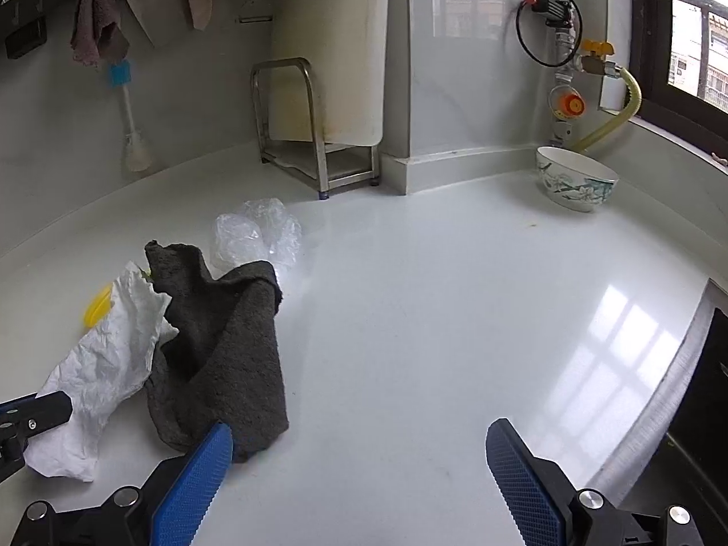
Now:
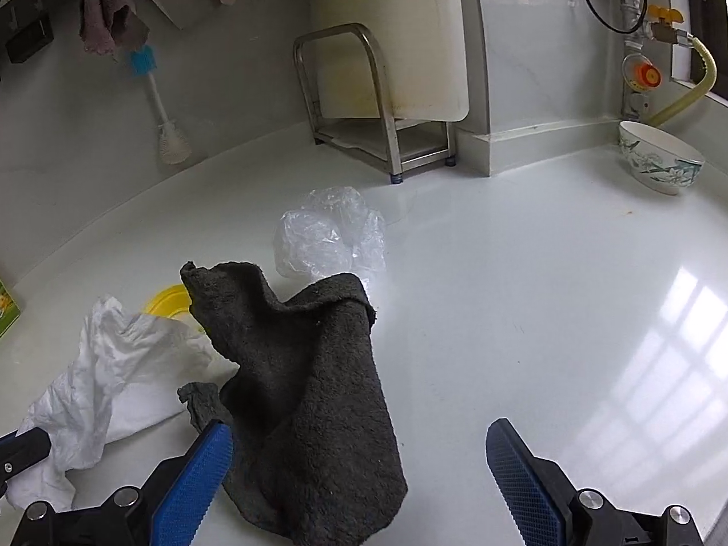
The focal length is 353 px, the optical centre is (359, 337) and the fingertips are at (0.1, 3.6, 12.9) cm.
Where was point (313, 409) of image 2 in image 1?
[222, 353]
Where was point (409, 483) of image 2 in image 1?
[289, 421]
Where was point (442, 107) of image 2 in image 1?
[360, 132]
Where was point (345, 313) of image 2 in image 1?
[256, 288]
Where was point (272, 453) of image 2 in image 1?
[190, 389]
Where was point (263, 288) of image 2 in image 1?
[201, 266]
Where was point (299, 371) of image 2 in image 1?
[218, 330]
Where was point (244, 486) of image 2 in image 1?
[165, 415]
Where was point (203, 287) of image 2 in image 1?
[157, 260]
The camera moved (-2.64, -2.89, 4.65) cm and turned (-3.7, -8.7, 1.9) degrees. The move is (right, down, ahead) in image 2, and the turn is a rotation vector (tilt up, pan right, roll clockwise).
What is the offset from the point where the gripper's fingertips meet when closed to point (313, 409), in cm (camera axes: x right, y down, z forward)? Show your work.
In image 1: (222, 353)
Lens distortion: small
Corrected for the turn = (222, 353) rotated by (3.7, 8.7, -1.9) degrees = (281, 333)
Disparity in y = 333 − 409 = -76 px
Pixels from centre = 333 − 337 = -4 px
Depth = (focal length × move down − pixels from centre × move ahead) / disparity = (353 × (-2.89) − (-4) × 4.65) / (-76) = (-1020.17 − (-18.6)) / (-76) = -1001.57 / (-76) = 13.2 cm
Right of the camera = (x − centre x) × depth / focal length = (313 − 359) × 13.2 / 353 = -1.7 cm
Down from the camera = (y − centre y) × depth / focal length = (409 − 337) × 13.2 / 353 = 2.7 cm
Offset = (right, down, depth) − fingertips = (-1.7, 2.7, 13.2) − (0.1, 3.6, 12.9) = (-1.8, -0.9, 0.3) cm
Between the fingers? maybe
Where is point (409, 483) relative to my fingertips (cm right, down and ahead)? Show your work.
In image 1: (289, 421)
Lens distortion: too large to triangulate
Estimated depth ≈ 14.4 cm
Right of the camera ≈ 2.2 cm
Down from the camera ≈ 6.4 cm
Offset = (right, down, depth) − fingertips = (2.2, 6.4, 14.4) − (0.1, 3.6, 12.9) = (2.1, 2.8, 1.5) cm
Between the fingers? no
